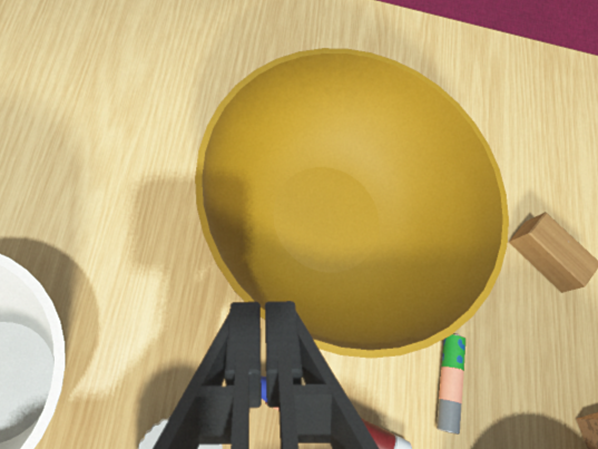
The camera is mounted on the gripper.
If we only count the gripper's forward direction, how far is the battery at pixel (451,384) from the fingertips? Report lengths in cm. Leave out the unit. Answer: 10.8
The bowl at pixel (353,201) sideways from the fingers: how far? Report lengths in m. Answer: right 0.050
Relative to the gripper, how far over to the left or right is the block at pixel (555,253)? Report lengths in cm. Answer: right 15.3
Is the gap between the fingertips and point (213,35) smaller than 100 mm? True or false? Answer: False
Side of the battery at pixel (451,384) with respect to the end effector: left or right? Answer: right
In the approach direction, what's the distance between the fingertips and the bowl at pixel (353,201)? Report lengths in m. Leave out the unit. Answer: 0.170
